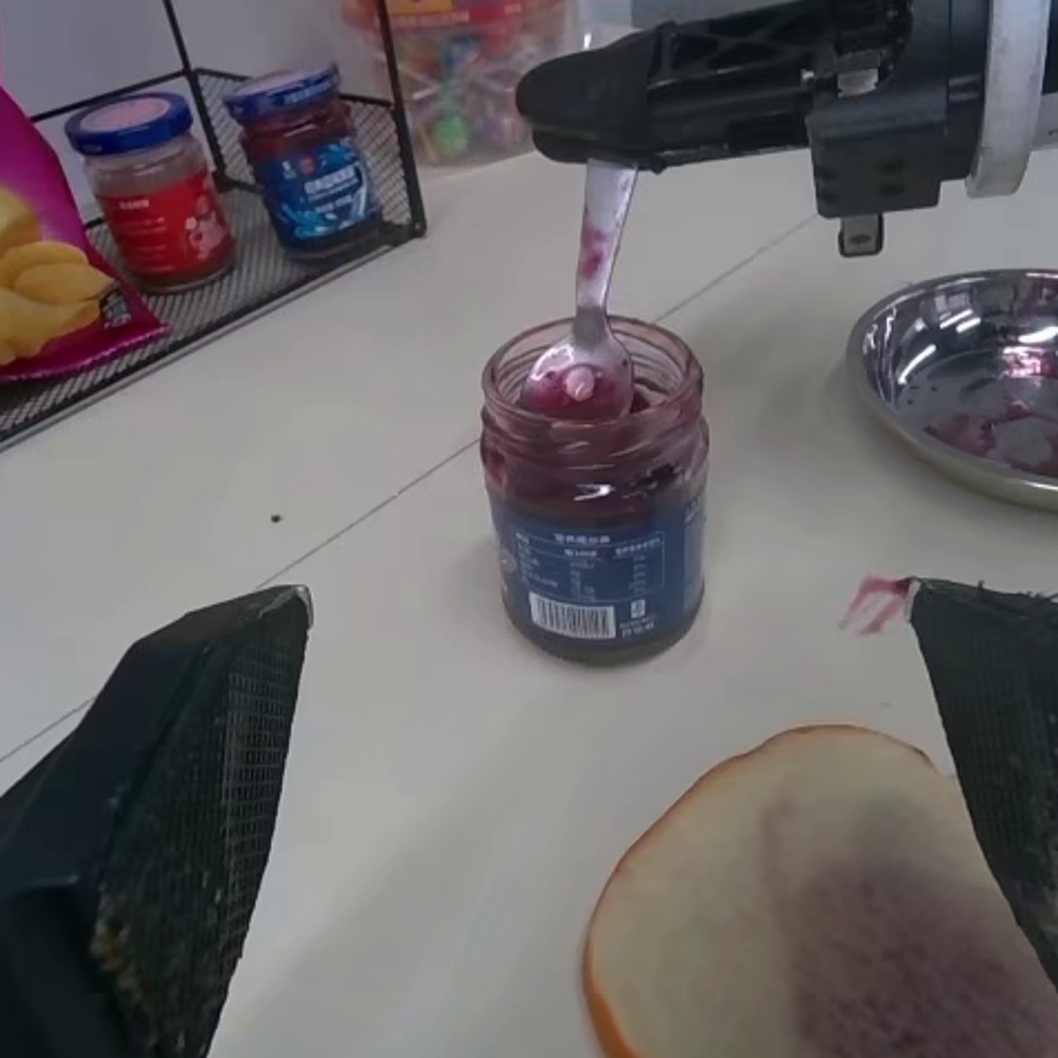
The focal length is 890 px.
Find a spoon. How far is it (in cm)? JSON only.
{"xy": [581, 376], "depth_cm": 22.0}
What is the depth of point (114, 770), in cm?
6.3
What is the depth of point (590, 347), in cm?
22.2
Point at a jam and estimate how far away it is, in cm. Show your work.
Pixel: (596, 498)
Edges: (487, 490), (703, 490)
Span in pixels = 703 − 487 = 216 px
Physical span ≈ 5.4 cm
Depth = focal length × physical span / span in pixels = 890 × 5.4 / 216 = 22.2 cm
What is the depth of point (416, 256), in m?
0.48
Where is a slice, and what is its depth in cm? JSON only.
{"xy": [810, 914], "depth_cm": 17.6}
